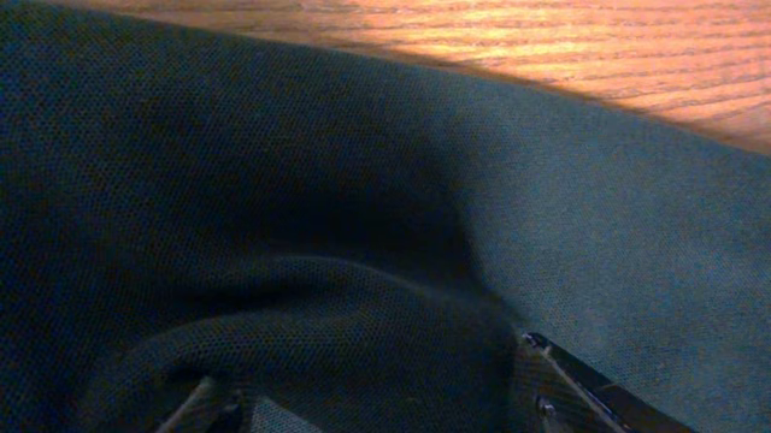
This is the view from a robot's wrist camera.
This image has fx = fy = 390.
Operator: How far does the black fabric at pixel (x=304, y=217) sit to either side of the jaws?
Options: 2.2 centimetres right | 2.2 centimetres left
Robot: 2.2 centimetres left
Operator: Along the approach vector, what's the offset from the TCP to the black fabric?
Robot: 2.5 centimetres
Operator: wrist view, how much up or down to line the jaws with the black fabric?
Options: 2.5 centimetres down | 2.5 centimetres up
Robot: 2.5 centimetres up
